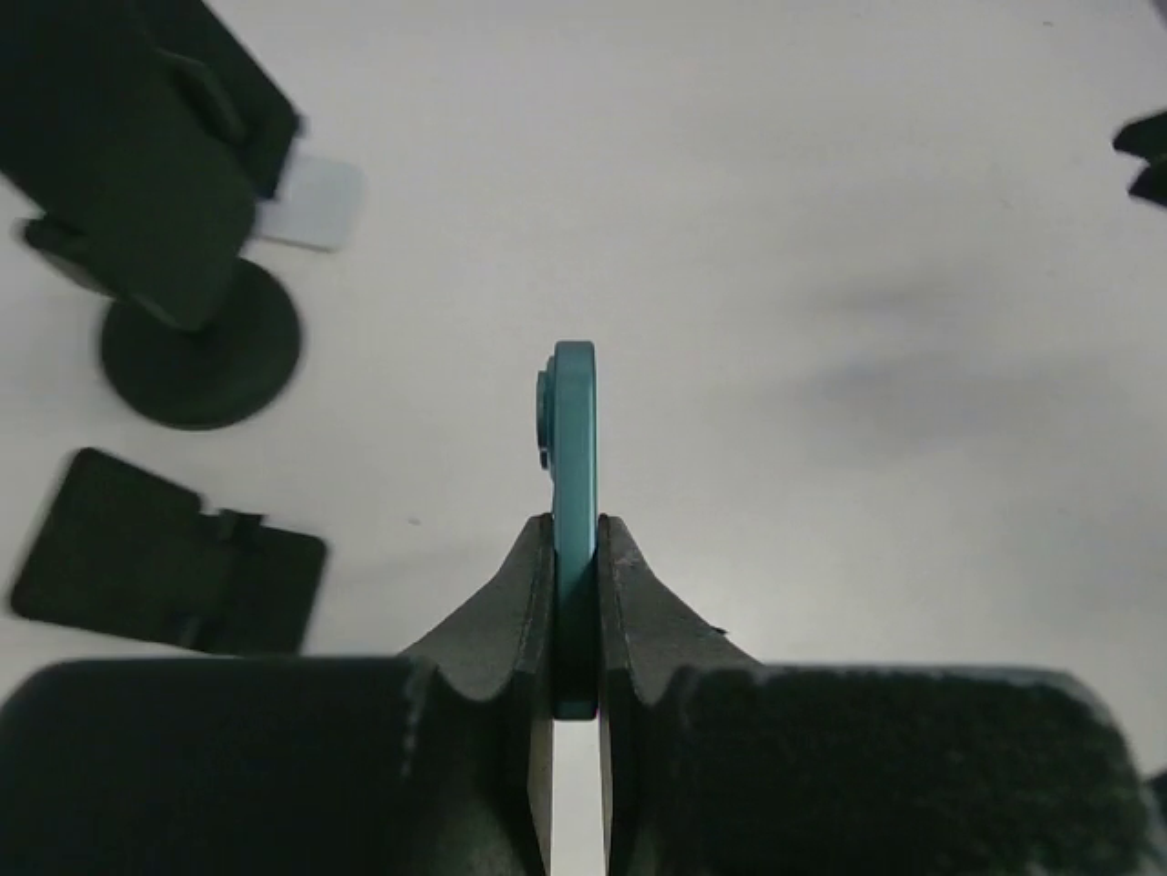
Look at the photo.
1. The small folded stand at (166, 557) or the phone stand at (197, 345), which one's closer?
small folded stand
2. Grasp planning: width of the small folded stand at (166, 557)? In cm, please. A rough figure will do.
6
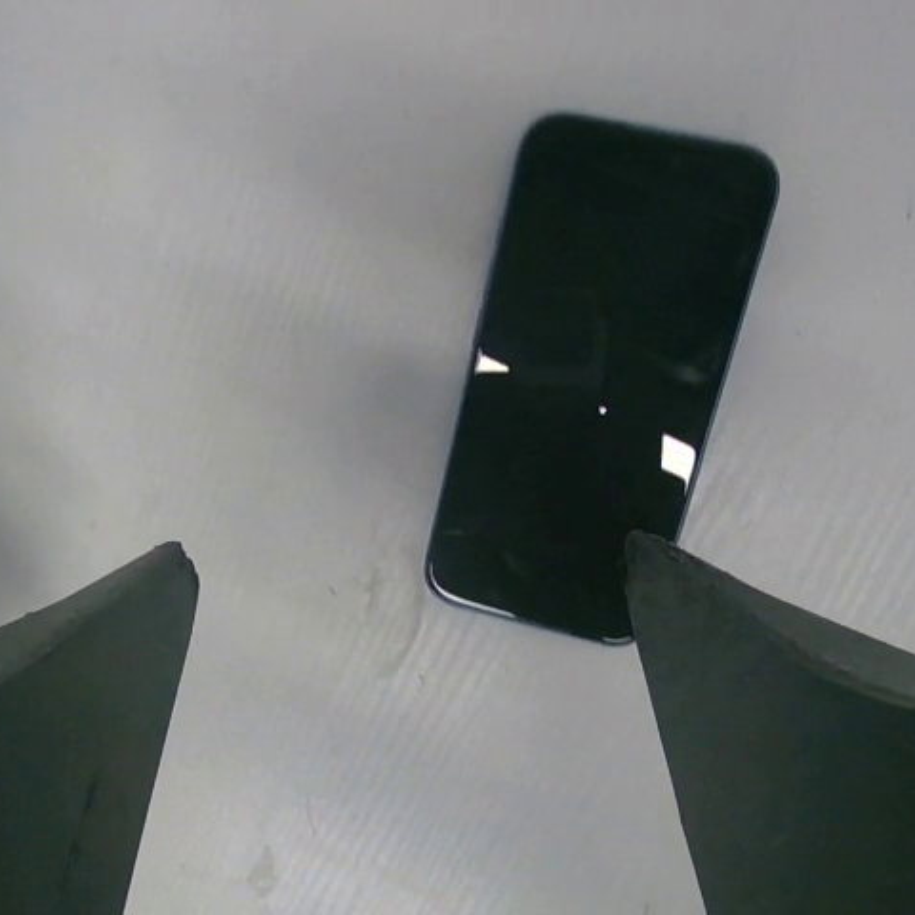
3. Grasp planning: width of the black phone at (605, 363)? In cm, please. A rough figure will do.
7
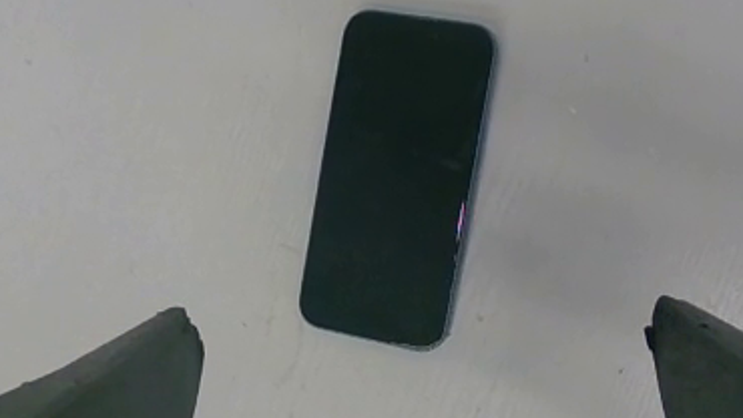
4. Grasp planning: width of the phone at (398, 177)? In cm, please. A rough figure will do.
7
